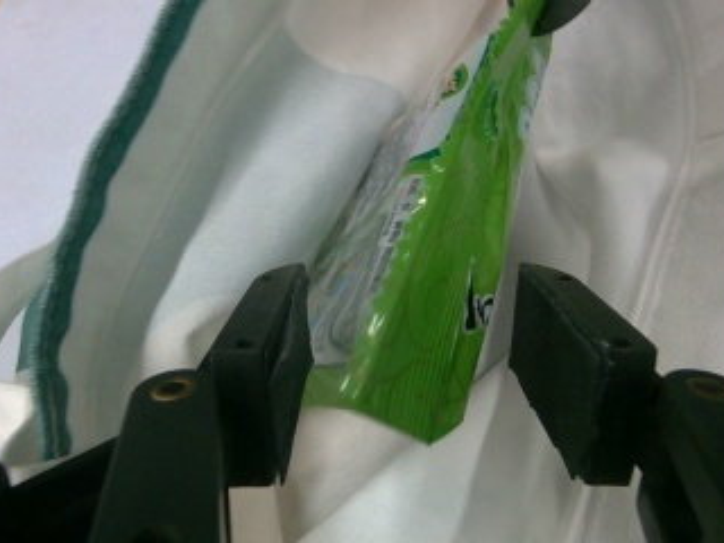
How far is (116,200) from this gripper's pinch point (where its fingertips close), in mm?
78

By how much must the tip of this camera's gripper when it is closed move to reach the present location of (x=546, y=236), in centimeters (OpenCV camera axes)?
(6.8, -2.2, 9.4)

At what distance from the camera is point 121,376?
12.8 centimetres

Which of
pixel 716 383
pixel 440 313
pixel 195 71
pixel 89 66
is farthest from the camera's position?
pixel 89 66

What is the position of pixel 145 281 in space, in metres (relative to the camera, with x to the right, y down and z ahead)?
(-0.060, 0.003, 0.135)

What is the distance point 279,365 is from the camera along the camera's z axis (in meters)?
0.08

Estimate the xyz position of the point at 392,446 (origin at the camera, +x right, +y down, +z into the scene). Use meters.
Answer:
(0.011, 0.065, 0.183)

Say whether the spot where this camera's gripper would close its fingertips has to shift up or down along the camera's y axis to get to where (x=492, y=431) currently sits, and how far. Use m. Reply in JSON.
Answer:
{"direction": "down", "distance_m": 0.051}

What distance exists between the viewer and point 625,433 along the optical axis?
70 mm

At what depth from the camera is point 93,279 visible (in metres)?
0.12

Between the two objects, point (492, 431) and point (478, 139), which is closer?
point (478, 139)

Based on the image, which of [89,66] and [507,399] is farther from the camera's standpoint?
[89,66]

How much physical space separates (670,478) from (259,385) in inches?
2.22

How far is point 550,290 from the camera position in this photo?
87 millimetres

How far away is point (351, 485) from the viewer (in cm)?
18.2

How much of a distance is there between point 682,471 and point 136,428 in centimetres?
6.6

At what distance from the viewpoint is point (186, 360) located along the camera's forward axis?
132 mm

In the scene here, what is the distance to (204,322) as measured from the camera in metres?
0.13

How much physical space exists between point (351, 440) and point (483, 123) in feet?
0.44

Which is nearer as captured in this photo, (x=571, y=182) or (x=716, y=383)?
(x=716, y=383)

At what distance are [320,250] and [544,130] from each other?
0.12 meters

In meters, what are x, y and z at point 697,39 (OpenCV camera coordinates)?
(0.119, -0.082, 0.171)

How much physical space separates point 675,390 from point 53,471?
0.08 m

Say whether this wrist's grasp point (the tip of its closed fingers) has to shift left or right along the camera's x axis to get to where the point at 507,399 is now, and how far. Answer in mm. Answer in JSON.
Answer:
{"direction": "right", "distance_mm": 44}

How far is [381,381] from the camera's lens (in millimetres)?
84

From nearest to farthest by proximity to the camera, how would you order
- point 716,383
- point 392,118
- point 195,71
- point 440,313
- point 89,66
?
1. point 716,383
2. point 440,313
3. point 195,71
4. point 392,118
5. point 89,66

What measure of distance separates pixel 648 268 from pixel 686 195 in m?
0.03
